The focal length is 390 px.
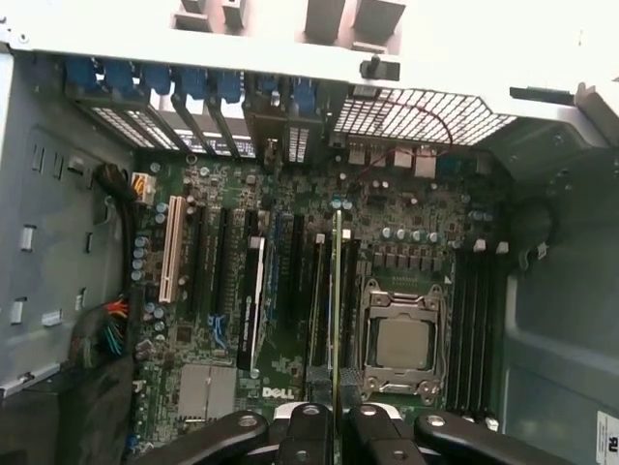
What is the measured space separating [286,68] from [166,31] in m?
0.059

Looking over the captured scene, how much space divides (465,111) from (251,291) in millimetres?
178

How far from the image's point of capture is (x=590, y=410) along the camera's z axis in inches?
9.33

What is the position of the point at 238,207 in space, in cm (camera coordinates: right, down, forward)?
(-5.9, -2.6, 32.8)

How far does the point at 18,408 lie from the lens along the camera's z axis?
0.607ft

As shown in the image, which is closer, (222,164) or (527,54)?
(222,164)

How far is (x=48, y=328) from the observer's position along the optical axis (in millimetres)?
225

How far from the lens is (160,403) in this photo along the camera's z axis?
1.031 feet

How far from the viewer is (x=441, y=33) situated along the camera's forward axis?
0.367 metres

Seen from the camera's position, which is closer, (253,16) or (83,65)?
(83,65)

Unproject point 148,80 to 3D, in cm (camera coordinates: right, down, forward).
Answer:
(-8.6, -8.5, 20.6)

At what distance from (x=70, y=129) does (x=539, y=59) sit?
1.347ft

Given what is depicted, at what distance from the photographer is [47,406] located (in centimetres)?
19.6

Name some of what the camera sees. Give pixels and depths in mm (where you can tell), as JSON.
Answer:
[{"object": "ram", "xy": [336, 292]}, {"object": "socket", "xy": [401, 339], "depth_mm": 321}]

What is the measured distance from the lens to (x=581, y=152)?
22.3 cm

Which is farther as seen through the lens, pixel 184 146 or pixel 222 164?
pixel 222 164

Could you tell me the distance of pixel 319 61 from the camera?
0.599ft

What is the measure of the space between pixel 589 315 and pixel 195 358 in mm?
291
